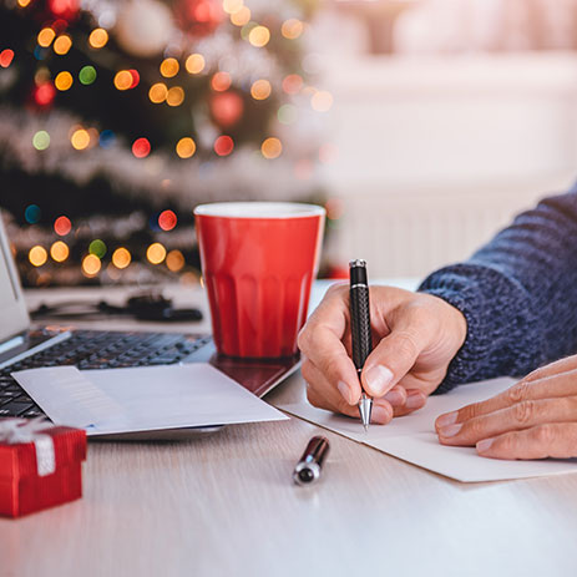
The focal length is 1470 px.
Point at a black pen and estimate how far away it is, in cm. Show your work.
Location: (360, 329)
Edges: (357, 261), (365, 431)
Apparent span = √((365 - 357)² + (431 - 261)²) = 170 px
Physical span ≈ 10.9 cm
Depth = focal length · physical span / apparent span = 1470 · 10.9 / 170 = 94.3 cm
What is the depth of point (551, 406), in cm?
86.6
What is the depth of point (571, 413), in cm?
86.2
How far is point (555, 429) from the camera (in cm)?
84.8
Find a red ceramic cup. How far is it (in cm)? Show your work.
Location: (258, 273)
Edges: (254, 358), (262, 202)
Apparent span = √((262 - 254)² + (358 - 202)²) = 156 px
Physical span ≈ 11.3 cm
Depth = focal length · physical span / apparent span = 1470 · 11.3 / 156 = 106.5 cm
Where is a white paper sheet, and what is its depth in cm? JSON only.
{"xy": [425, 439], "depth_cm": 88.7}
